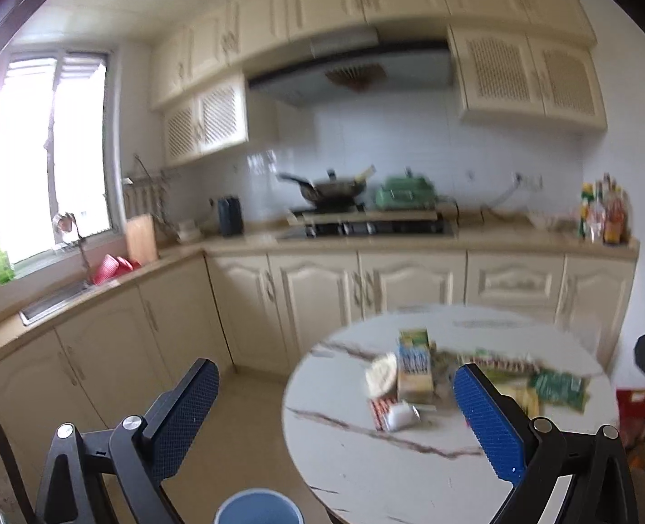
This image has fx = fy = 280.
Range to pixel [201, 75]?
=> 1.3m
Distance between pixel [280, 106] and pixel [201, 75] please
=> 0.6m
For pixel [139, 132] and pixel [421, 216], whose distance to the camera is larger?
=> pixel [139, 132]
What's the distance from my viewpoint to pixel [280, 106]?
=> 1.6m
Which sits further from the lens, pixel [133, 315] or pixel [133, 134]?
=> pixel [133, 134]
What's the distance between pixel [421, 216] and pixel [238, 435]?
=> 1.2m
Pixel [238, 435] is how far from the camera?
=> 1.0m
